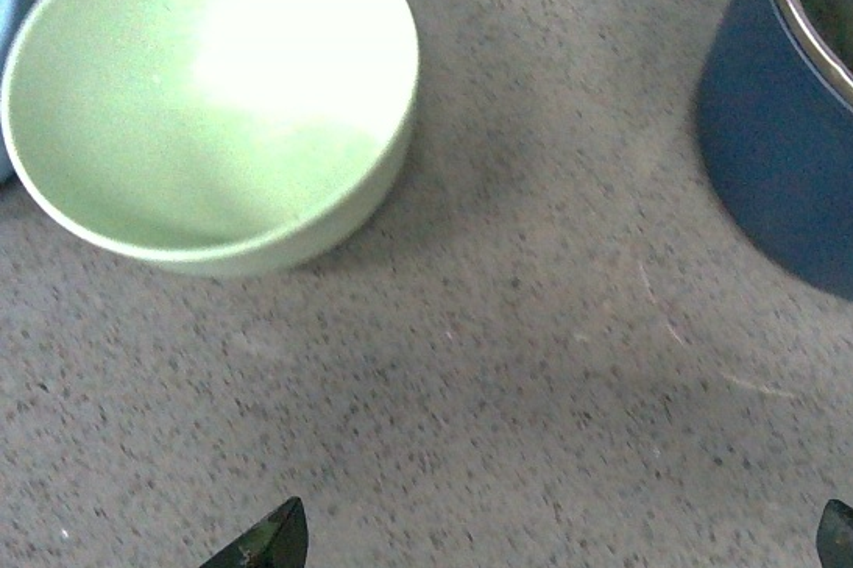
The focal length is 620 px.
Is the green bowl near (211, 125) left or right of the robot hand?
left

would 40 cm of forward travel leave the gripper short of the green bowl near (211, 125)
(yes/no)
no

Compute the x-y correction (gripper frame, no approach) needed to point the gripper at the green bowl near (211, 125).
left by 12.9 cm and up by 3.2 cm

